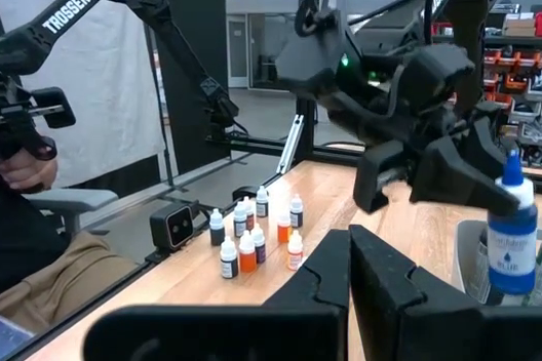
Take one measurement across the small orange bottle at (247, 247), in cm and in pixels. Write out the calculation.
True size ~ 4.8 cm
Edge pixels: (247, 231), (247, 272)
Size in pixels = 272 - 231 = 41 px
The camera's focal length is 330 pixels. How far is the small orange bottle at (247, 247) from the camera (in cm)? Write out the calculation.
Distance = focal length * true size / size in pixels = 330 * 4.8 / 41 = 38.6 cm
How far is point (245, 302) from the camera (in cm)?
34.4
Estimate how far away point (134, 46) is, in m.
2.24
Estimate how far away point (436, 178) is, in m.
0.27
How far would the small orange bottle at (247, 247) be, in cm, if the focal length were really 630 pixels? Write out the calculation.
Distance = focal length * true size / size in pixels = 630 * 4.8 / 41 = 73.8 cm
